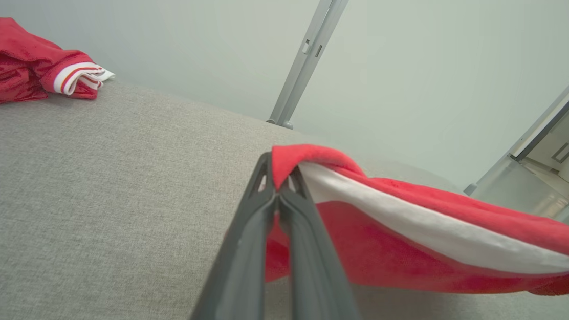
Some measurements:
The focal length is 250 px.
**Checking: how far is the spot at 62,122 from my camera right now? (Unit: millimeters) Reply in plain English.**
The distance between the lens and the spot at 62,122 is 245 mm.

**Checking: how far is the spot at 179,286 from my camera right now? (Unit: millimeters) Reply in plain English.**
The distance between the lens and the spot at 179,286 is 179 mm.

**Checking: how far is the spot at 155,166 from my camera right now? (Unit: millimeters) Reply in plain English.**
The distance between the lens and the spot at 155,166 is 252 mm.

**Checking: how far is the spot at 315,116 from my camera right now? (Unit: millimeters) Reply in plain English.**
The distance between the lens and the spot at 315,116 is 846 mm.

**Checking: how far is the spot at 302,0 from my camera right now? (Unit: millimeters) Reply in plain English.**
The distance between the lens and the spot at 302,0 is 621 mm.

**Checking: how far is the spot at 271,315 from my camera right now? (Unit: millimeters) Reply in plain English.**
The distance between the lens and the spot at 271,315 is 192 mm.

